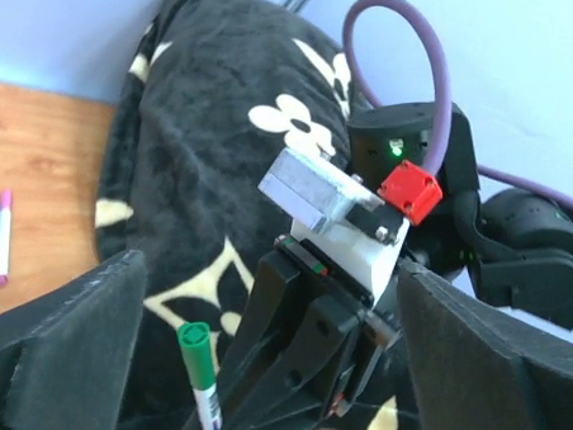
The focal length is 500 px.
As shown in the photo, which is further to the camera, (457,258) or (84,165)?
(84,165)

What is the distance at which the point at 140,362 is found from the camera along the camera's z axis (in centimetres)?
42.5

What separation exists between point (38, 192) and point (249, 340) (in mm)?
414

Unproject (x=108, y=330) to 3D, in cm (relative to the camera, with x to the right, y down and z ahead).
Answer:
(-4.4, 2.8, 12.0)

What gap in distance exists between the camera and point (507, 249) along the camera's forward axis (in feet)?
0.919

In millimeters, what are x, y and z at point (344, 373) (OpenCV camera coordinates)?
(29, 81, 254)

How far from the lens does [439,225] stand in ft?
1.000

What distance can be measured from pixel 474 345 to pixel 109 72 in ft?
2.610

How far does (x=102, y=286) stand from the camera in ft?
0.379

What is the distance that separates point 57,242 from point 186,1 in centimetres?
38.4

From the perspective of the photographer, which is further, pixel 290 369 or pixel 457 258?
pixel 457 258

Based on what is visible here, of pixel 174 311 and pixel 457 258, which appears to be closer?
pixel 457 258

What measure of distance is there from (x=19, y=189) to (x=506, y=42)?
26.55 inches

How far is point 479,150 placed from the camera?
2.410ft

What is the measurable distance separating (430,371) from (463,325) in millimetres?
27

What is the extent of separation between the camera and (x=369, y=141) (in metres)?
0.282

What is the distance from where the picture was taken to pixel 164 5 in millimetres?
719

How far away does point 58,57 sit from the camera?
702 mm

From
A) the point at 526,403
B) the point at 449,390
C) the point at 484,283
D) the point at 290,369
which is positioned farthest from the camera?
the point at 484,283

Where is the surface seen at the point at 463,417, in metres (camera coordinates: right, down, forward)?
(0.036, 0.041, 0.101)

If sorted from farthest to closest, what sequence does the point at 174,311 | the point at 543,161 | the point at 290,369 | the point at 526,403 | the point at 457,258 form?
the point at 543,161 → the point at 174,311 → the point at 457,258 → the point at 290,369 → the point at 526,403

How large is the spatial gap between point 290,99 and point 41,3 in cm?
35.2

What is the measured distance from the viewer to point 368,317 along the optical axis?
234 mm
